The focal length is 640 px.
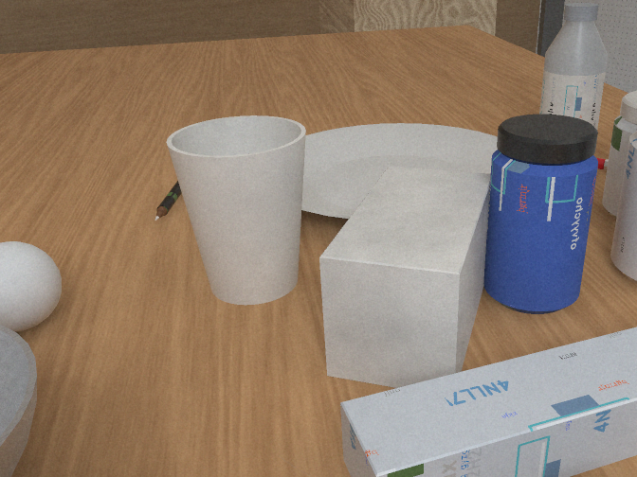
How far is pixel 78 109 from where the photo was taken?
93.1 centimetres

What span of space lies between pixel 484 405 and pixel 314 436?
89mm

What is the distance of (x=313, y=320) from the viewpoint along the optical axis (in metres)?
0.409

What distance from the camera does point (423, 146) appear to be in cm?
67.7

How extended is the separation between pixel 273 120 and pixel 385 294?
17.5 centimetres

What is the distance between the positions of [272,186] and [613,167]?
0.286 metres

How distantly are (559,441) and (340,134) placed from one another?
0.478 metres

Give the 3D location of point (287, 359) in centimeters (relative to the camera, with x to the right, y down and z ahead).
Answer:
(-1.8, 7.0, 37.5)

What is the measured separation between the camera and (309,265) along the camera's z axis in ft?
1.559

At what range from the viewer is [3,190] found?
651mm

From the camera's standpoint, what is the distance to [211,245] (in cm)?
41.2

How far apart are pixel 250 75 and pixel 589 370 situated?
0.893m

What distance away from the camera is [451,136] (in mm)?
677

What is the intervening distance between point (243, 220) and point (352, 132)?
1.099 feet

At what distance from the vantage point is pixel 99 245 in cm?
52.6

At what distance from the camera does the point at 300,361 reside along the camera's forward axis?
0.372 m

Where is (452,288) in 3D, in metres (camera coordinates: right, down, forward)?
(0.064, 0.024, 0.305)

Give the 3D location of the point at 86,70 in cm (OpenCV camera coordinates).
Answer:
(-41.8, -30.4, 118.6)
